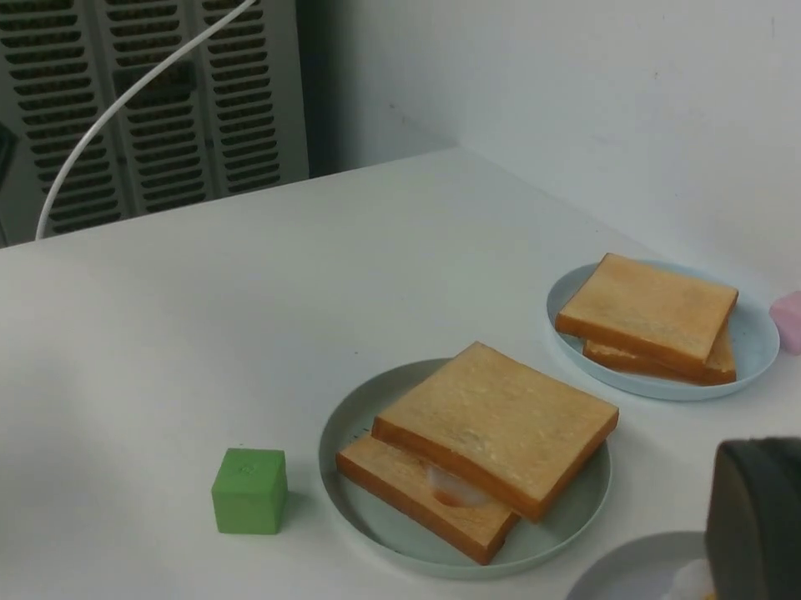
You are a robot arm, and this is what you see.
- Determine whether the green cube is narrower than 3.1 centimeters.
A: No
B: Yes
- A: No
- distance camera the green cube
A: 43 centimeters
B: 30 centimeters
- A: 43 centimeters
